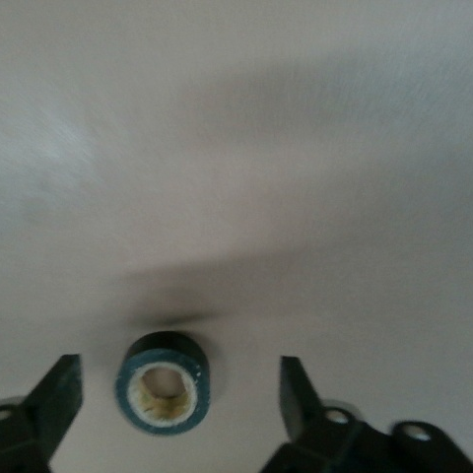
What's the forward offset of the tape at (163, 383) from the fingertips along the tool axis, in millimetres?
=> 43 millimetres
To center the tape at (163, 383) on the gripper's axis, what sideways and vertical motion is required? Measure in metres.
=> 0.012 metres to the left / 0.020 metres down
